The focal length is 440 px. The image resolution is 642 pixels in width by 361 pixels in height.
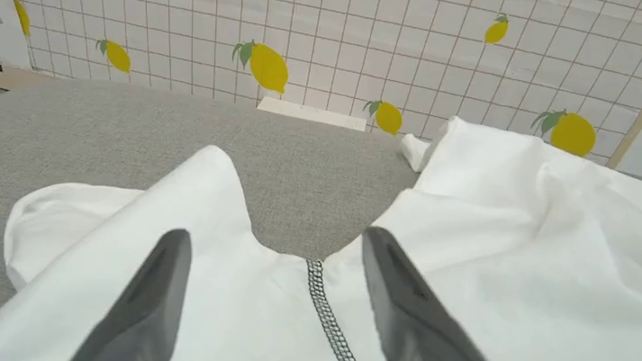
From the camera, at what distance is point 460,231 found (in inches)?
10.79

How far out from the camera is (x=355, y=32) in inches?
33.42

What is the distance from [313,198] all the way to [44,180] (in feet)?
0.587

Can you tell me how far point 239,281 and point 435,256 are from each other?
113mm

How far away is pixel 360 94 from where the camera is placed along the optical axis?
2.979ft

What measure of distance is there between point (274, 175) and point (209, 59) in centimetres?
68.8

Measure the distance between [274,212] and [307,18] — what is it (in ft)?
2.152

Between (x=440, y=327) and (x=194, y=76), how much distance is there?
36.98 inches

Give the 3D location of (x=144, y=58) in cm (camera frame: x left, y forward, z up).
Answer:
(38.2, 93.7, 26.6)

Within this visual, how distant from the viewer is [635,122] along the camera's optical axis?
2.813 feet

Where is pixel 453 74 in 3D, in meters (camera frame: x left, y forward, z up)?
(-0.237, 0.861, 0.193)

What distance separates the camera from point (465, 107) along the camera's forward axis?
88.9cm

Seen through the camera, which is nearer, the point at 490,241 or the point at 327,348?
the point at 327,348

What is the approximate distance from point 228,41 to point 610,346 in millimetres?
822

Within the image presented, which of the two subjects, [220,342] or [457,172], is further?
[457,172]

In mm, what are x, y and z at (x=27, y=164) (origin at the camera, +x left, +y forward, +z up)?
(204, 285, 13)

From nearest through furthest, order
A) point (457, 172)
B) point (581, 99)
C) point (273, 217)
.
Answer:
point (273, 217) → point (457, 172) → point (581, 99)

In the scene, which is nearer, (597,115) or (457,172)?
(457,172)

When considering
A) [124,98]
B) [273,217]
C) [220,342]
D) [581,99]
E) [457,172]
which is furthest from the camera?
[581,99]

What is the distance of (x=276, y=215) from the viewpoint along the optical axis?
270 mm

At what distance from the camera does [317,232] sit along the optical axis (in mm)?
264

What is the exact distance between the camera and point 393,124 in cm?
92.6

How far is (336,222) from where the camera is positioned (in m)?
0.275
